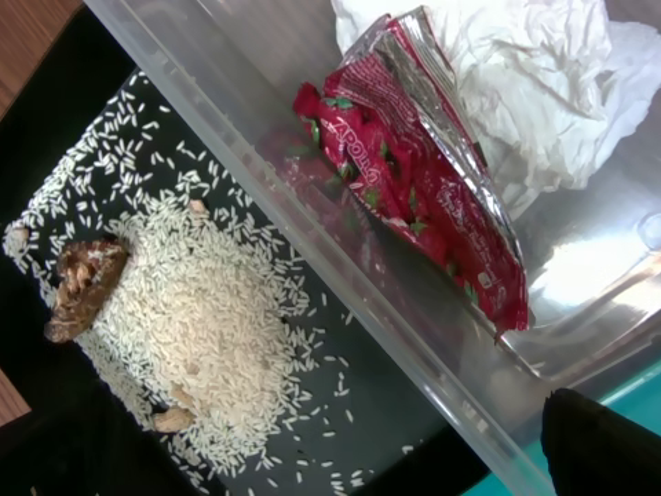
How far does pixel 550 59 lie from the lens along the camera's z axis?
16.2cm

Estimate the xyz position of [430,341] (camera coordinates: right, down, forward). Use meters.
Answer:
(0.030, 0.028, 0.133)

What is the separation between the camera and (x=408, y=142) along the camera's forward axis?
0.169 meters

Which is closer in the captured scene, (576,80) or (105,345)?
(576,80)

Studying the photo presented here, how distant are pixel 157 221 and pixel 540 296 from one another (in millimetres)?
199

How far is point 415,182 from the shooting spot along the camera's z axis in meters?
0.170

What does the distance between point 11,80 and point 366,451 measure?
0.979ft

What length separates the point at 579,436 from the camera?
82 mm

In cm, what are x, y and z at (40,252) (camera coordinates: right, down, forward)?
(-17.7, 0.3, 27.2)

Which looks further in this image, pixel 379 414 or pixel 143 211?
pixel 143 211

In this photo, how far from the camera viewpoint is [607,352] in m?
0.192

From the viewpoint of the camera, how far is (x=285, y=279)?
0.760ft

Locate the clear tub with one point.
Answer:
[634,262]

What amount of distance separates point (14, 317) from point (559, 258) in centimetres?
29.6

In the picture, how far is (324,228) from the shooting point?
0.414 ft

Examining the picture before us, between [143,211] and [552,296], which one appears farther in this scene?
[143,211]

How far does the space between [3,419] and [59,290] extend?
13.1cm

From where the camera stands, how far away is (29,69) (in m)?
0.265
